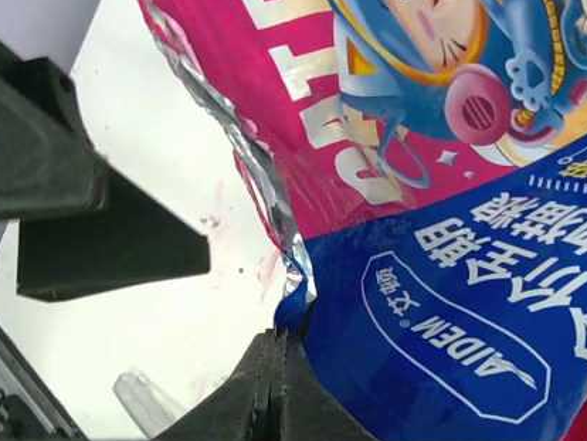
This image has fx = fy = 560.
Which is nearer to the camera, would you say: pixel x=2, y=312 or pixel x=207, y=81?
pixel x=207, y=81
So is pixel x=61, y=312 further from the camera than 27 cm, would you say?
yes
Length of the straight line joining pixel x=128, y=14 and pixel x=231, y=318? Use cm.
37.8
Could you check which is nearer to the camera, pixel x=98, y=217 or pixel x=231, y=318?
pixel x=98, y=217
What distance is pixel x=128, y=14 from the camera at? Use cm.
65.6
